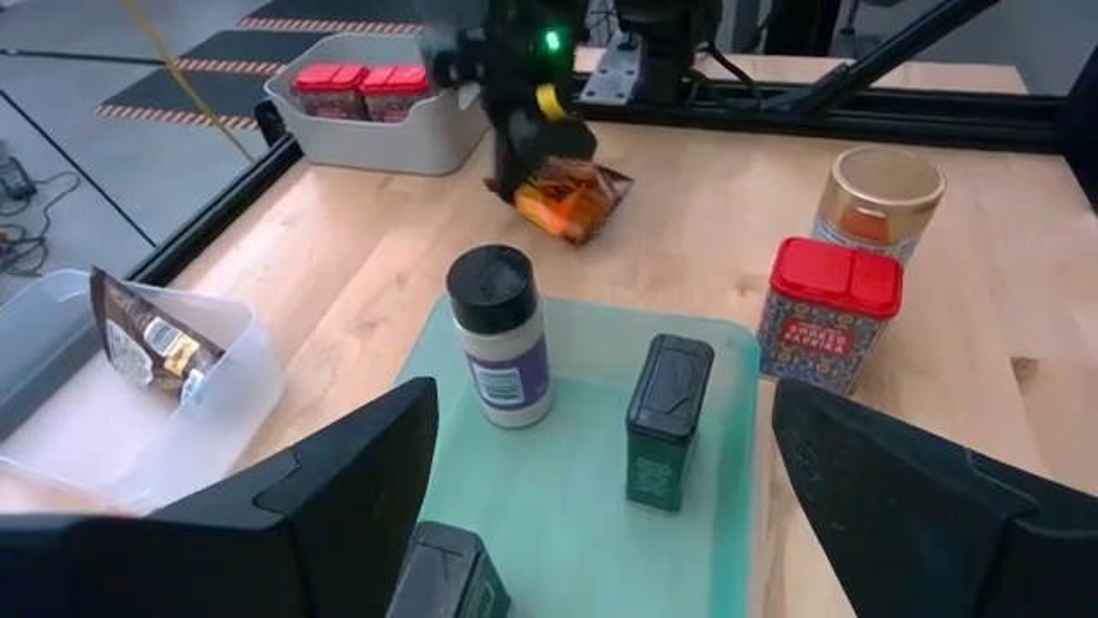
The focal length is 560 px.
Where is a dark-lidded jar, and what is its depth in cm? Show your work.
Position in the image: (489, 277)
Edge pixels: (461, 344), (542, 328)
Span in pixels = √((542 - 461)² + (344 - 328)²) = 83 px
Physical span ≈ 4.3 cm
Depth = focal length · physical span / span in pixels = 560 · 4.3 / 83 = 29.0 cm
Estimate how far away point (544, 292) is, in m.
0.425
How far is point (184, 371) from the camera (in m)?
0.347
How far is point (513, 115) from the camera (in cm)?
38.4
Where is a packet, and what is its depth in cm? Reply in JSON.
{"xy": [162, 354], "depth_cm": 35.3}
